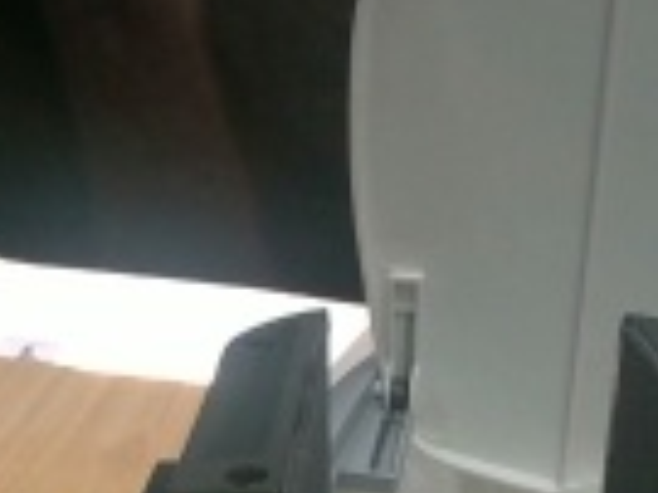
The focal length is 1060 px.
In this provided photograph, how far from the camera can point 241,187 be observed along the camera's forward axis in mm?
1526

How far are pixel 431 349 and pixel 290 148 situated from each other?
1.240m

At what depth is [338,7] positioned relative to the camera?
136.1cm

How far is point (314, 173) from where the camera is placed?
1476mm

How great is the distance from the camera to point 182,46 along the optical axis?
1.448m

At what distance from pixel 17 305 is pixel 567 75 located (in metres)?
1.570

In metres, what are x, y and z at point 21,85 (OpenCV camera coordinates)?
(-0.434, -0.224, 1.562)

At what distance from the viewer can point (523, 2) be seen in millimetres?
210

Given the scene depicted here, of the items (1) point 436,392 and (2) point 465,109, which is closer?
(2) point 465,109

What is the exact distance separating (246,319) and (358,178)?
139.4cm

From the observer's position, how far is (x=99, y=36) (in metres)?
1.485

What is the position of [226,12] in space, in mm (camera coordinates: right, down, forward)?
(-129, -296, 1409)

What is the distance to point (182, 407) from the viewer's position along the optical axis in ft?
2.124

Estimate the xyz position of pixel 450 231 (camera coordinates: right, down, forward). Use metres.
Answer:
(0.026, -0.003, 0.229)

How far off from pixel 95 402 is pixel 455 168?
0.480m

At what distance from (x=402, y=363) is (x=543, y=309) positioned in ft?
0.113

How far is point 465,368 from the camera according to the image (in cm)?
24.1

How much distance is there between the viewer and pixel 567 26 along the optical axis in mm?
210
